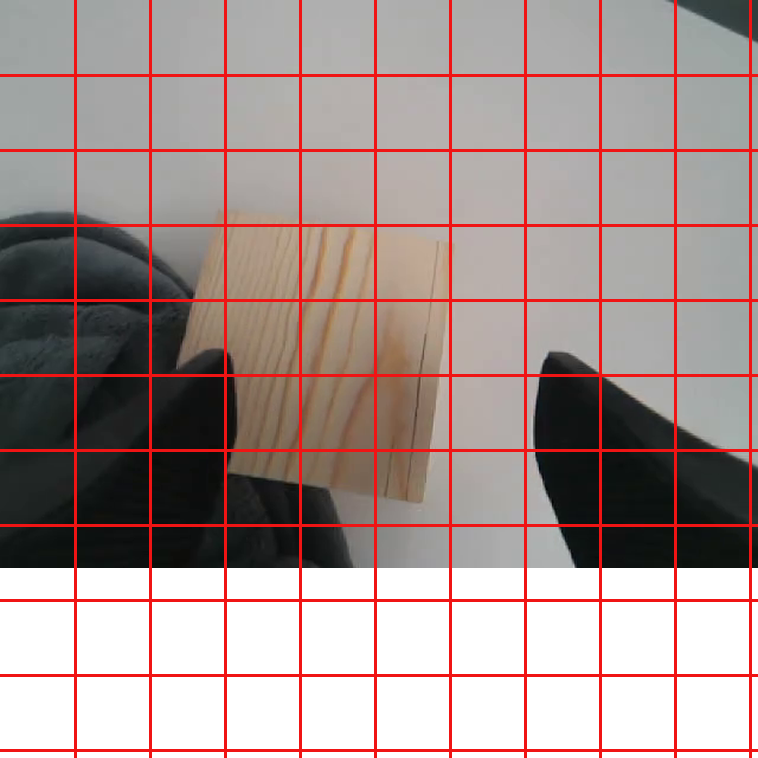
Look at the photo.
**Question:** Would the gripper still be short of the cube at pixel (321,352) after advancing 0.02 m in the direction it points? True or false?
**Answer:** True.

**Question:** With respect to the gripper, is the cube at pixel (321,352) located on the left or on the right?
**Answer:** Left.

